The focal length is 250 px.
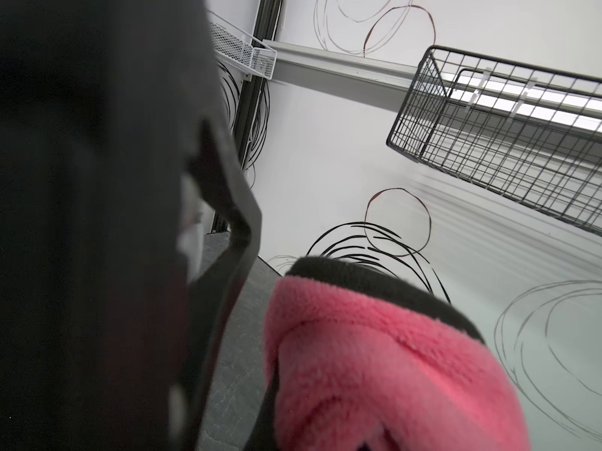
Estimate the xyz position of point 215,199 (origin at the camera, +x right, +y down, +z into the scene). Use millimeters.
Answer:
(-22, -6, 65)

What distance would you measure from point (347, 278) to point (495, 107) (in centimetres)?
38.3

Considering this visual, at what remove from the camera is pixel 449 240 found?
404mm

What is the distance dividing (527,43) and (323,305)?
0.454 meters

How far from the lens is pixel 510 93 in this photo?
309 millimetres

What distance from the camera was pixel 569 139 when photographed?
29.3 cm

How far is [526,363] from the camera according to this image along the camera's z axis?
0.350 m

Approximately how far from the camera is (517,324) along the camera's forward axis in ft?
1.167

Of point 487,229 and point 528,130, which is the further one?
point 487,229

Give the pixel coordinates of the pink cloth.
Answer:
(381, 371)

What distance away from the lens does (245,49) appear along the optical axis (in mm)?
525

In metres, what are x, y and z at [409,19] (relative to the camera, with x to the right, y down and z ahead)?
(0.177, -0.314, 0.407)

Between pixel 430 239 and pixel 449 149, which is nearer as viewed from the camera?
pixel 449 149

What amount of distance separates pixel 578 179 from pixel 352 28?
0.412 meters

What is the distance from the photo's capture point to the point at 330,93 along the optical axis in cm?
51.3

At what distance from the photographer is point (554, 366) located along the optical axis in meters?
0.333

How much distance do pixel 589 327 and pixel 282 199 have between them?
0.538m

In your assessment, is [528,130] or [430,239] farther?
[430,239]
